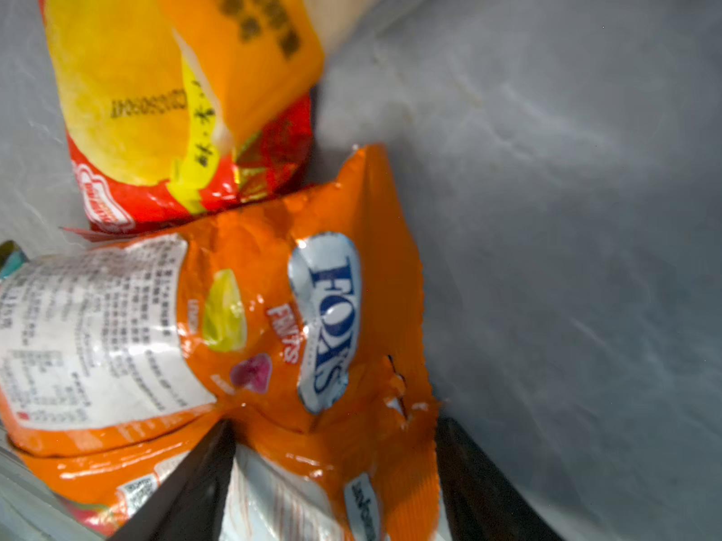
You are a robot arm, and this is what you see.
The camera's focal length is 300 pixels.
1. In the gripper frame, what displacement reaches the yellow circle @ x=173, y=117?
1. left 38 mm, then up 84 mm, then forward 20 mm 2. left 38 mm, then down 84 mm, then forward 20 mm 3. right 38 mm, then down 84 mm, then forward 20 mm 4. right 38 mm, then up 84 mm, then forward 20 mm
1
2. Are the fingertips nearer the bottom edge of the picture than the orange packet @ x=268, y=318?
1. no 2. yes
2
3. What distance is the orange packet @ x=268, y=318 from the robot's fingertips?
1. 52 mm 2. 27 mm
1
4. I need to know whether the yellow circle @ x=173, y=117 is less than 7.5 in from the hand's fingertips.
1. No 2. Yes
2
